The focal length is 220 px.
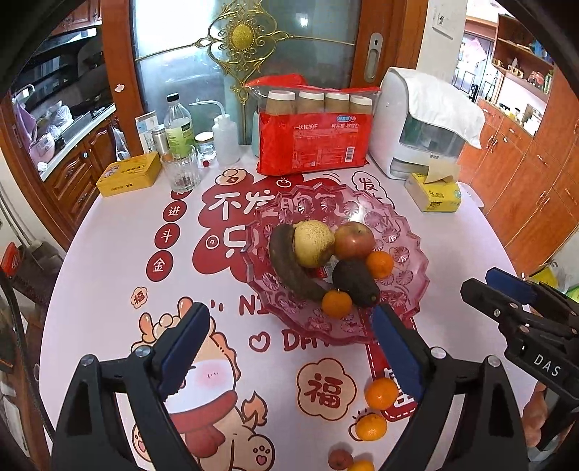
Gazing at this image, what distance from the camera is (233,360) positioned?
264mm

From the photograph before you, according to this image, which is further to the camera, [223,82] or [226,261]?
[223,82]

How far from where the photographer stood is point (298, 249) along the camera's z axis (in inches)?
12.36

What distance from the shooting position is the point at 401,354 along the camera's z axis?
7.5 centimetres

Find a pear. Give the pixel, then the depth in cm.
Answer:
(313,243), 30.5 cm

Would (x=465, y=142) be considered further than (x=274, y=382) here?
Yes

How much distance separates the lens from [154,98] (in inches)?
17.50

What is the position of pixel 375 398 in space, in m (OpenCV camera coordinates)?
(0.107, 0.188, 0.211)

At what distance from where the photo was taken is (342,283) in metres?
0.295

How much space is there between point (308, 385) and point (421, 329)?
201mm

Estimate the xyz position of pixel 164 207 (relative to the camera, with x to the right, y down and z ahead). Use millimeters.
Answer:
(-269, -83, 428)

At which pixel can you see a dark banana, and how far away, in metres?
(286, 261), 0.298 metres

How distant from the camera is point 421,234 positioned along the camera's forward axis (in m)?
0.419

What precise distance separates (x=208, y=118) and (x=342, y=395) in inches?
25.72

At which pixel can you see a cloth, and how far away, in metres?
(444, 103), 0.335 metres

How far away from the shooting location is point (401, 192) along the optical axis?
50.2 cm

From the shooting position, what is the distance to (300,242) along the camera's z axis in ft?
1.022

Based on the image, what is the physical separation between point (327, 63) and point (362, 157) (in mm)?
288

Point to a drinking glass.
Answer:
(180, 170)

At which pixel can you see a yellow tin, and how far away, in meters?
(129, 174), 0.434 meters

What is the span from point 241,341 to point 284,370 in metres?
0.071

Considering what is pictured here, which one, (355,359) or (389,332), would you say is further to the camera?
(355,359)

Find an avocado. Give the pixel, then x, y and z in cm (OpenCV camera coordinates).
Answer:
(355, 284), at (9.0, 5.2, 28.6)
